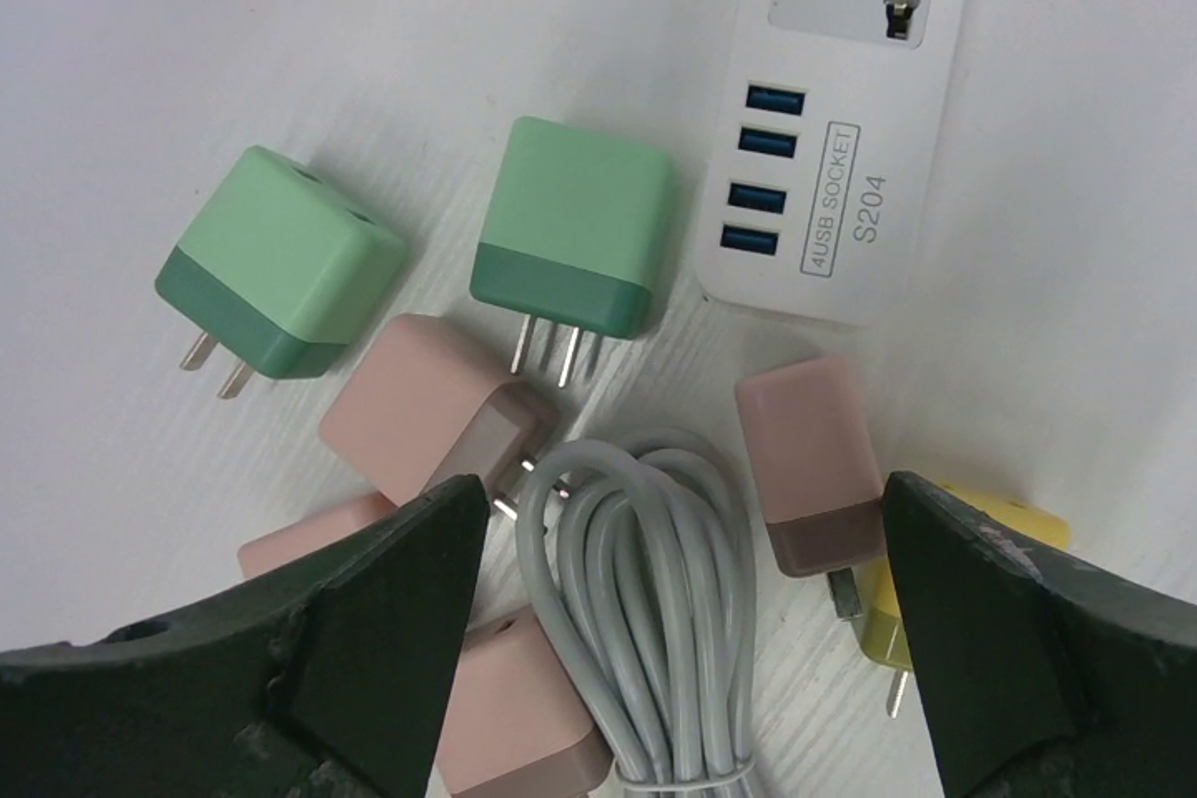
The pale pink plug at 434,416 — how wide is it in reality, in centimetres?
4.5
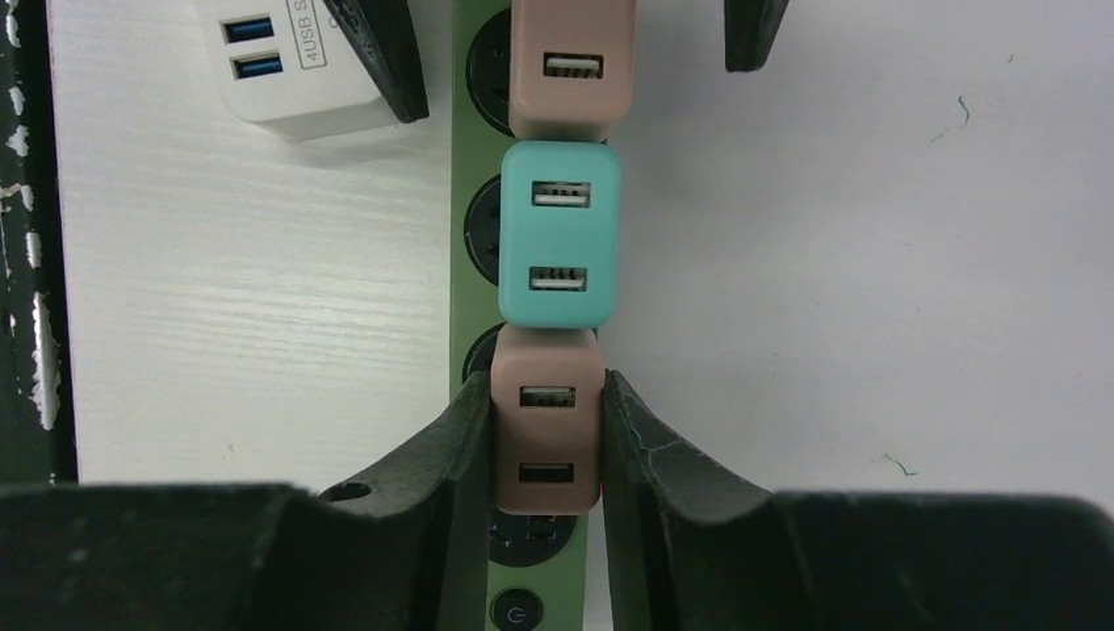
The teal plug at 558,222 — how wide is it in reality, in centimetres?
2.4
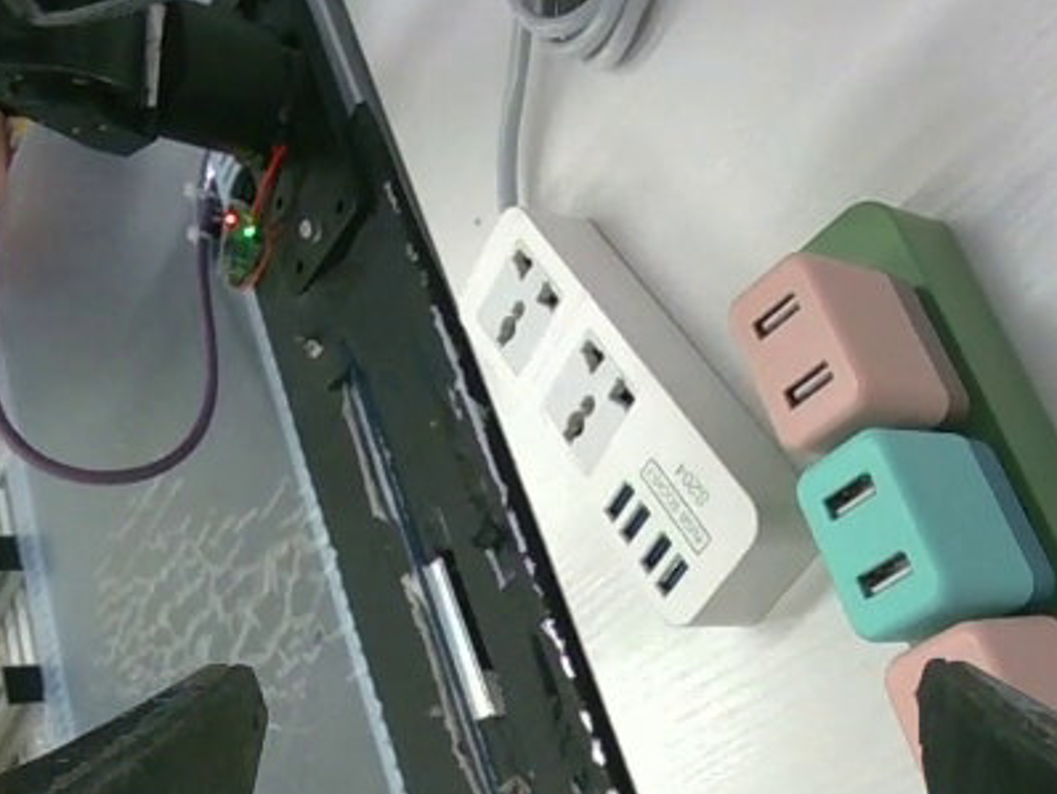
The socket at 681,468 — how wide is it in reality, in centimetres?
5.2
